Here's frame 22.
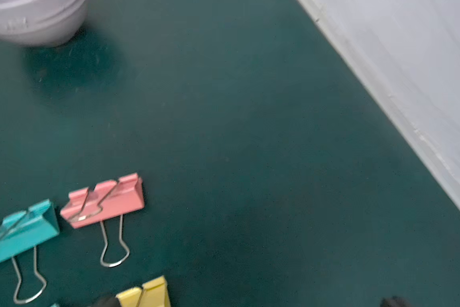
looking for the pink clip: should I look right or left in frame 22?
left
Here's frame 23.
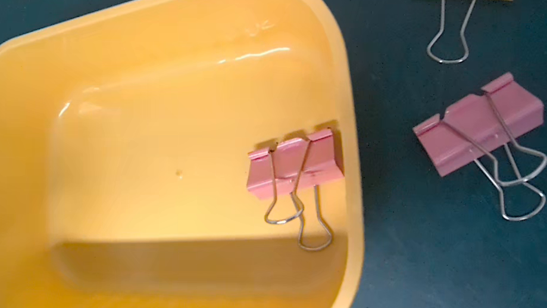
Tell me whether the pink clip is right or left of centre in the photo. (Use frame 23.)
right
